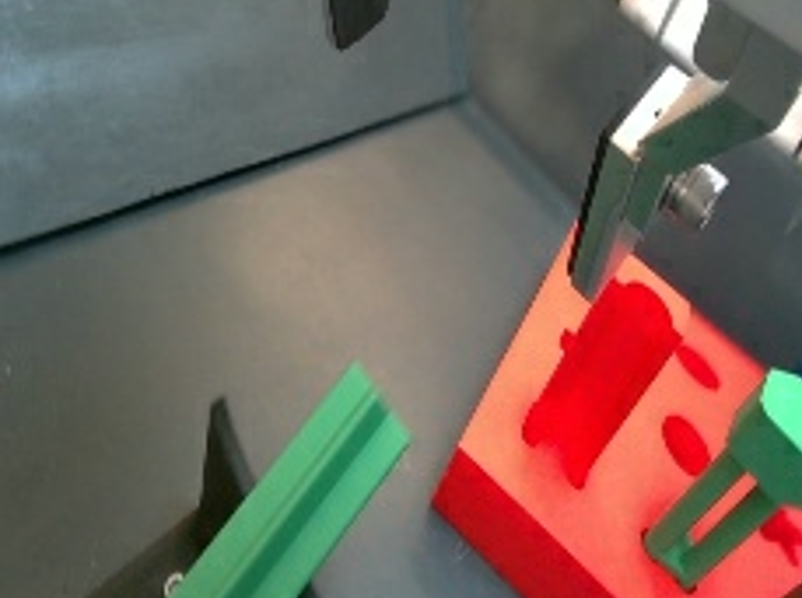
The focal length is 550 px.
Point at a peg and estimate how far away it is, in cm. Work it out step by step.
Location: (281, 526)
Opposite edges: (228, 517), (311, 582)
Apparent span = √((311 - 228)² + (582 - 517)²) = 105 px
True span ≈ 3.8 cm
Distance = focal length · true span / apparent span = 550 · 3.8 / 105 = 19.9 cm
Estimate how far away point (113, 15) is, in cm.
36.5
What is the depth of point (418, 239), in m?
0.460
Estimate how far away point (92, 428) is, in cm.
28.3
